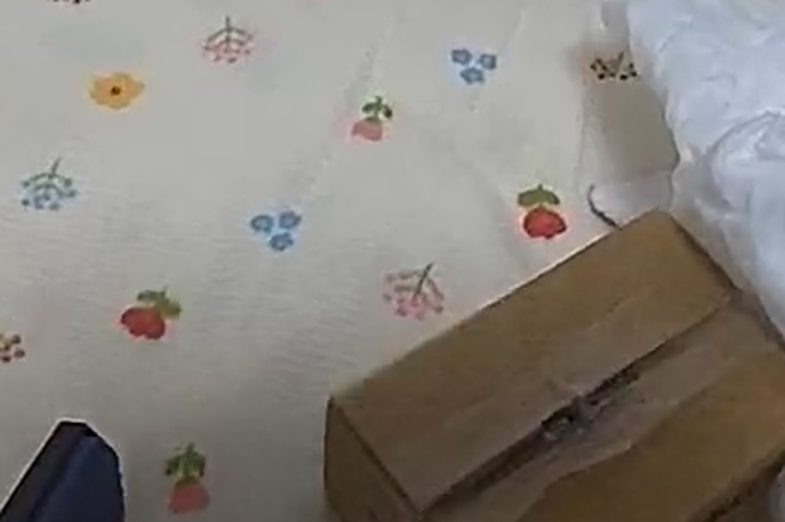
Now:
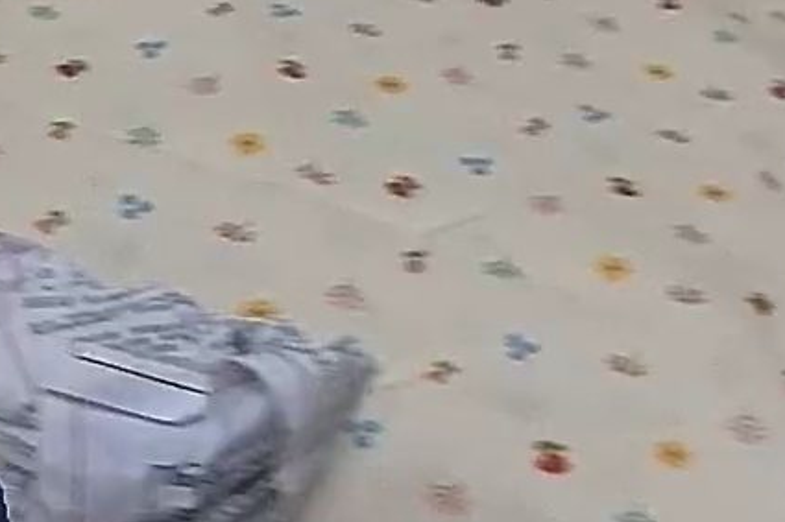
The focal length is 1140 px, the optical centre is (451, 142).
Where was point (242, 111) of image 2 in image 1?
out of view
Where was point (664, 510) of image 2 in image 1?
[98, 161]
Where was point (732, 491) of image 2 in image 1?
[202, 125]
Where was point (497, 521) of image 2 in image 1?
out of view
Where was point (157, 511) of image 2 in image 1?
out of view
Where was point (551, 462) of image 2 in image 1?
out of view
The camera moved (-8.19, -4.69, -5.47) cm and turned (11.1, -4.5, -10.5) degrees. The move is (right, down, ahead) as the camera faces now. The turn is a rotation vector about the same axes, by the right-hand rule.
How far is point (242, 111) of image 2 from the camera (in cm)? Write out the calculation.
In image 1: out of view, so can't triangulate
Depth ≈ 27.6 cm
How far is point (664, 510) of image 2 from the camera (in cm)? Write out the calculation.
In image 1: (98, 161)
Lens distortion: too large to triangulate
Depth ≈ 21.2 cm
